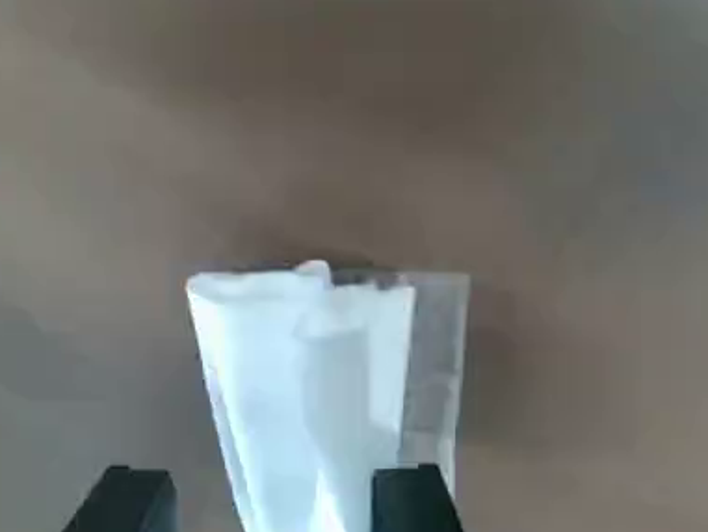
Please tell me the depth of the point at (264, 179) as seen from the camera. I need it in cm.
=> 15.5 cm.
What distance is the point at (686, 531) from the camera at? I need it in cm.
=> 18.8 cm.
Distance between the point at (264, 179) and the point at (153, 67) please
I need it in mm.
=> 32 mm.
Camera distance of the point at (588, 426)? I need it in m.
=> 0.176 m.
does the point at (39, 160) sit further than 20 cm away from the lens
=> No.
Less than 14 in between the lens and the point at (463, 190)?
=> Yes.
